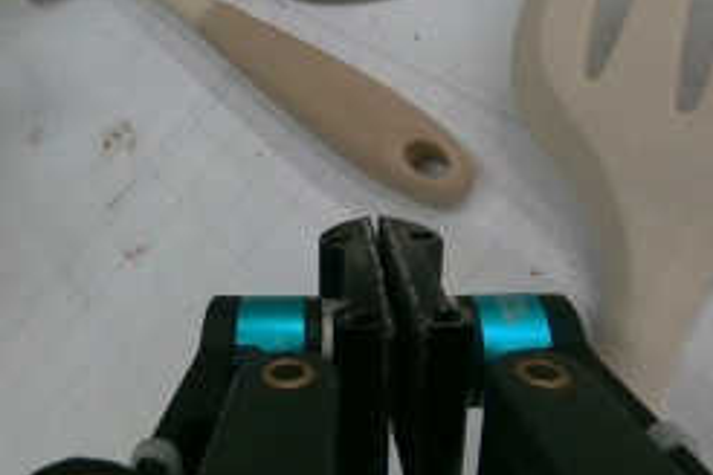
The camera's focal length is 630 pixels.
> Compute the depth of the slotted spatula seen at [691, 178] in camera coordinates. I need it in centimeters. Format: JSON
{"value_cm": 12.5}
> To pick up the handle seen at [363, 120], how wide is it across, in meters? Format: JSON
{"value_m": 0.021}
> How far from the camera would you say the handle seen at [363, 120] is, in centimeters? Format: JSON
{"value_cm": 17.0}
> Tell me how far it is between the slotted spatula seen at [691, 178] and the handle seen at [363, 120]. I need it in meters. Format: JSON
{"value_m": 0.079}
